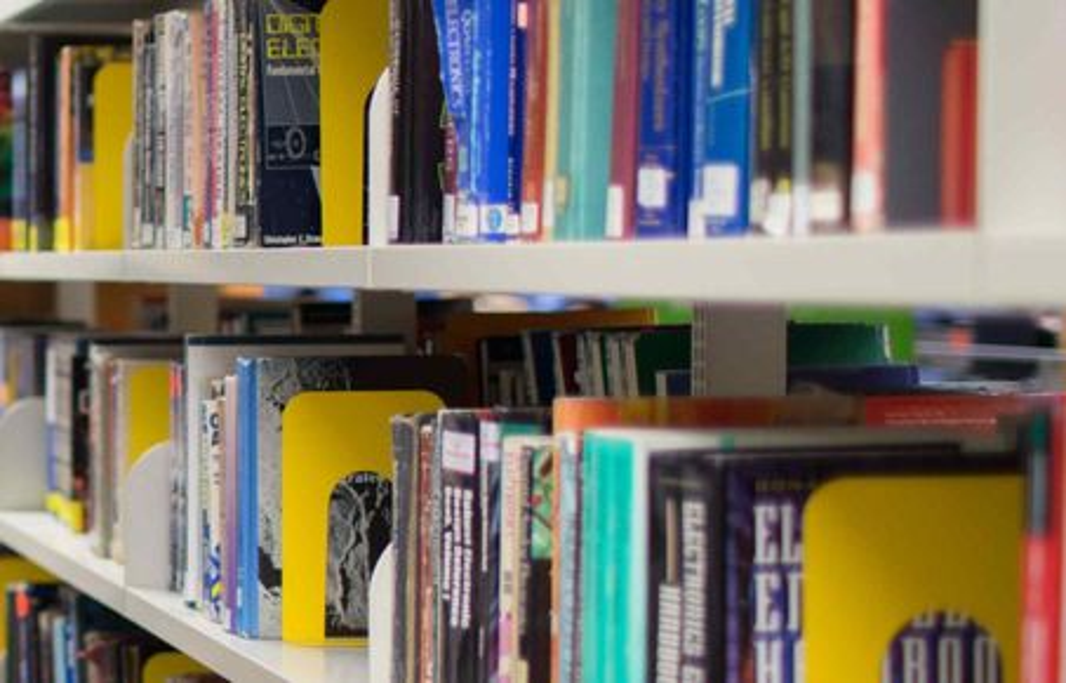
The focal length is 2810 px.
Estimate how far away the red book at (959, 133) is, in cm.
140.7
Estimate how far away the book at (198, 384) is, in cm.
252.5
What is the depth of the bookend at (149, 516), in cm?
271.3
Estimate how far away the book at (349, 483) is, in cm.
236.8
